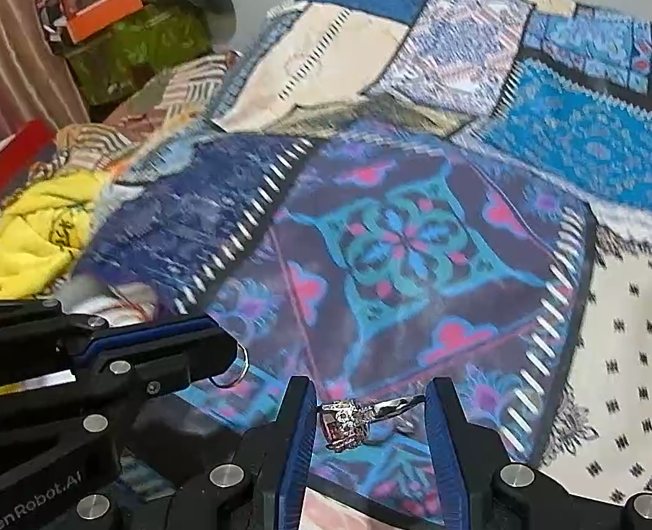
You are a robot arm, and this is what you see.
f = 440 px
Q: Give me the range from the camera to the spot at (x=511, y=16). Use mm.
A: 551 mm
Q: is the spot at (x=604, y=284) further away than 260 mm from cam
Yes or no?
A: no
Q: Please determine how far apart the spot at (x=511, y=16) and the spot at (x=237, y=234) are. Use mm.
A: 547 mm
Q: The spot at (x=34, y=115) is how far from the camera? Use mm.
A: 1485 mm
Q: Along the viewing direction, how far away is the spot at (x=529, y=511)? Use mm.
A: 62 mm
